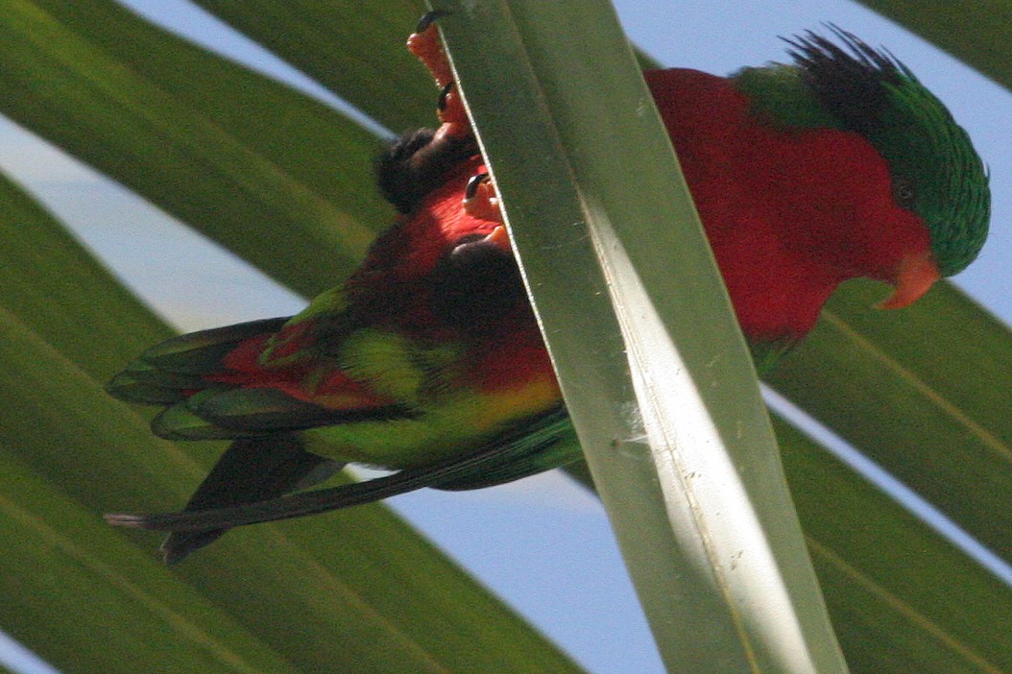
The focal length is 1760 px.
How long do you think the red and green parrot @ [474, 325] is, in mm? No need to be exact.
180 mm.
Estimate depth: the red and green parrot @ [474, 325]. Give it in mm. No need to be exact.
331 mm.
